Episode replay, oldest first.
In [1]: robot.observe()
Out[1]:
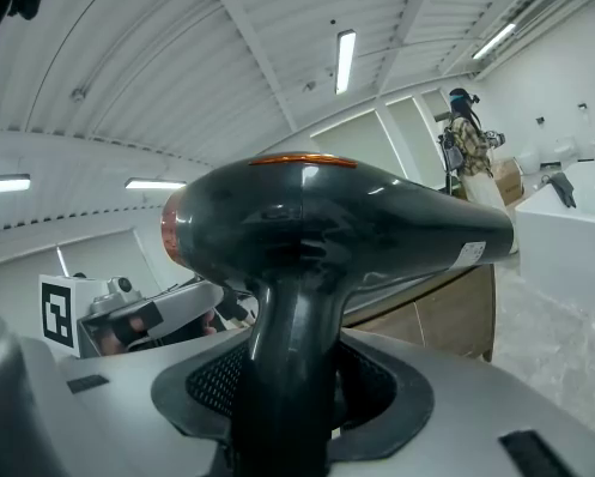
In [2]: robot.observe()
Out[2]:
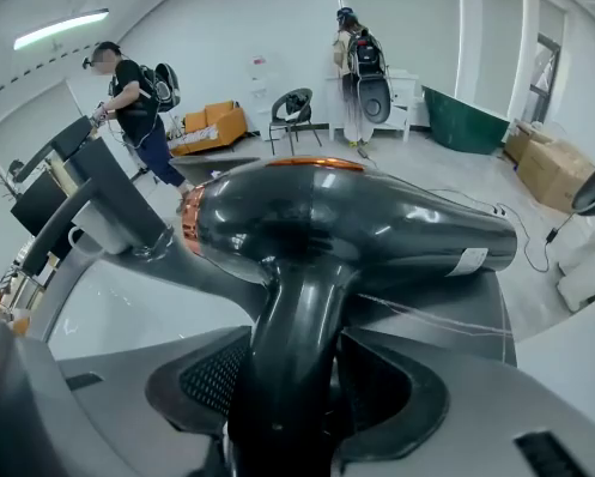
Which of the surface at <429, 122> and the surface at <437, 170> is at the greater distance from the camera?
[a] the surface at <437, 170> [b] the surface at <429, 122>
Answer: b
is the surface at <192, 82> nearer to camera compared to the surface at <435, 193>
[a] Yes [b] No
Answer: b
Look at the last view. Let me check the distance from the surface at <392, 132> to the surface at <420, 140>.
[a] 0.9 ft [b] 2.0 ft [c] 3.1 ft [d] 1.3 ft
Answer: d
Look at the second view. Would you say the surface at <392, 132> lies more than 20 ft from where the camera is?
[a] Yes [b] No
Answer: b
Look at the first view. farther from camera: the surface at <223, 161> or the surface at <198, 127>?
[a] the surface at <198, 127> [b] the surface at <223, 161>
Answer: b
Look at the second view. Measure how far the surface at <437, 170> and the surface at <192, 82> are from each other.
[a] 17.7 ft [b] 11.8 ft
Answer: b
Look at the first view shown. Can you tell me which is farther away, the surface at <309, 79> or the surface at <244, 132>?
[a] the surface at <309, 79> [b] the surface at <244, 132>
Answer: b
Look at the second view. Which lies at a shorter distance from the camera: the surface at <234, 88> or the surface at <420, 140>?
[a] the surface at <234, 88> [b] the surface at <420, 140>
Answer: b
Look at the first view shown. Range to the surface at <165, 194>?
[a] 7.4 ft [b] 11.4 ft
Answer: b
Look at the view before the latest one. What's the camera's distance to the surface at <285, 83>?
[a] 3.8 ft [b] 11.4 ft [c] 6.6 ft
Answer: c
